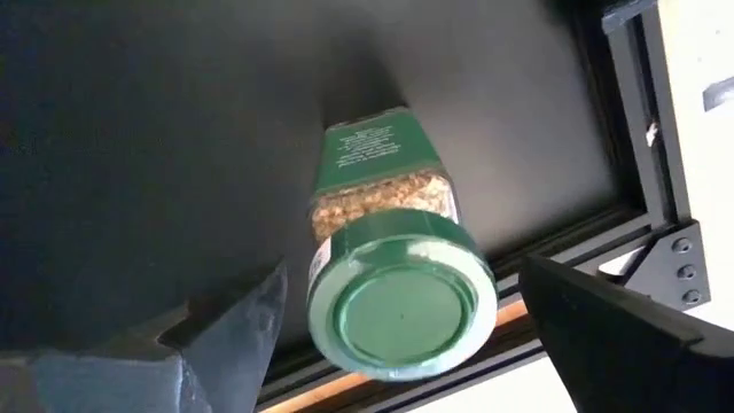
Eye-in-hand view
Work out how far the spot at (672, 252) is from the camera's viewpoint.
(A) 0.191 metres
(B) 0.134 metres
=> (A)
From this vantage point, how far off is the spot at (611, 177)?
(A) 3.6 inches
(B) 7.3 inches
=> (B)
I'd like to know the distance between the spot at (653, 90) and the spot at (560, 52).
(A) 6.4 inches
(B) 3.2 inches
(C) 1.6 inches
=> (C)
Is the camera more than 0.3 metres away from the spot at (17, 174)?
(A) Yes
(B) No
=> (B)
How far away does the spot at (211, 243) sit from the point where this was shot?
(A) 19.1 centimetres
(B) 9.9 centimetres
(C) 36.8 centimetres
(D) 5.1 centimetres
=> (A)
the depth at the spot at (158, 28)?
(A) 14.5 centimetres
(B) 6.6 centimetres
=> (A)
